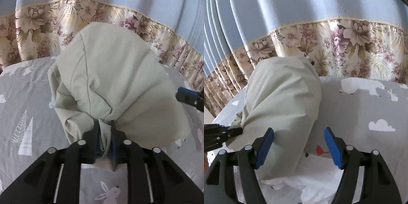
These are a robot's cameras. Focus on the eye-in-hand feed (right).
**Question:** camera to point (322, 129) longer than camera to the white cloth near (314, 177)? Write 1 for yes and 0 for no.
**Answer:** 1

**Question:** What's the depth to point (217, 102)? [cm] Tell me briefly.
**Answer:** Point (217, 102) lies at roughly 100.7 cm from the camera.

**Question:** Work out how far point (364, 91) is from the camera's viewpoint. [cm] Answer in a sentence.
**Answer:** In this image, the depth of point (364, 91) is roughly 28.0 cm.

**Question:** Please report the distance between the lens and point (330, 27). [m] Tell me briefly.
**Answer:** The z-distance from the camera to point (330, 27) is 0.290 m.

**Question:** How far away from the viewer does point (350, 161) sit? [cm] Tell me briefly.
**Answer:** Point (350, 161) has a depth from the camera of 5.8 cm.

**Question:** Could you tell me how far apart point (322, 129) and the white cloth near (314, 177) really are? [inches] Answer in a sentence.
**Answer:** In the real scene, point (322, 129) and the white cloth near (314, 177) are separated by 4.4 in, point to point.

